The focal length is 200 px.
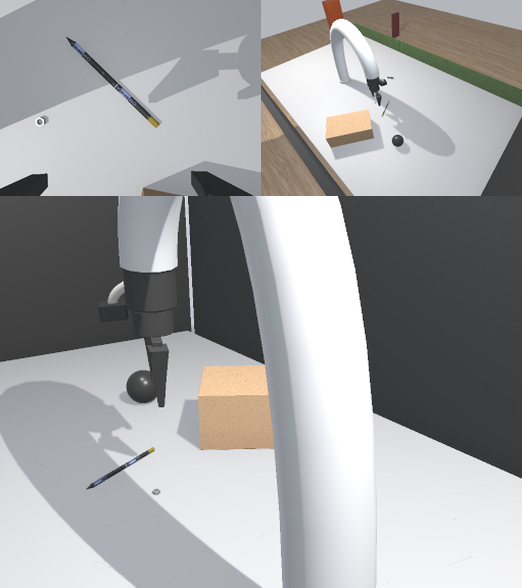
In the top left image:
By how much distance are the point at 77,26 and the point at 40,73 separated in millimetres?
69

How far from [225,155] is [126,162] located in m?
0.121

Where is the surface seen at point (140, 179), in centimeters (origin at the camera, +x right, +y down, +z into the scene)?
(1.2, 9.8, 23.6)

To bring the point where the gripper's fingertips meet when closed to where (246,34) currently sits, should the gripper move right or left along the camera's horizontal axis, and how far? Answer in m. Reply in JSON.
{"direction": "right", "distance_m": 0.145}

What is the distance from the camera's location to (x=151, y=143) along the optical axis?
235 millimetres

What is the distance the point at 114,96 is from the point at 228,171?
6.53 inches

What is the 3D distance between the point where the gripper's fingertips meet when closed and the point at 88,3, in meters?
0.197

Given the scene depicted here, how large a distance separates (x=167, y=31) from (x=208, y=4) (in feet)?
0.191

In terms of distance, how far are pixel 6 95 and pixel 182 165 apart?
22.4 cm

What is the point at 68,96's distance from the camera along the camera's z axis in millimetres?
231

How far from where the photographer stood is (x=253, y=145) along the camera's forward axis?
23.8 centimetres

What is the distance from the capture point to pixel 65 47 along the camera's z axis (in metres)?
0.228

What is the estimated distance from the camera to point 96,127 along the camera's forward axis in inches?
9.16

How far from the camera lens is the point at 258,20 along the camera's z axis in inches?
9.17

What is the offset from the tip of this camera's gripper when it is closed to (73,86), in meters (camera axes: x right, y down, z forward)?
(-0.060, -0.062, 0.112)

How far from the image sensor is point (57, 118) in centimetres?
23.1

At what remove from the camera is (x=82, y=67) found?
230mm

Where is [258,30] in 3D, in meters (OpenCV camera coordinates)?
(0.153, -0.080, 0.233)

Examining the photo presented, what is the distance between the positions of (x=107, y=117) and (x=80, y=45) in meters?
0.090

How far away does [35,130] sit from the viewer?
0.231 meters

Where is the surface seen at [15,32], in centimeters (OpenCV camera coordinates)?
(-13.4, -7.5, 22.6)
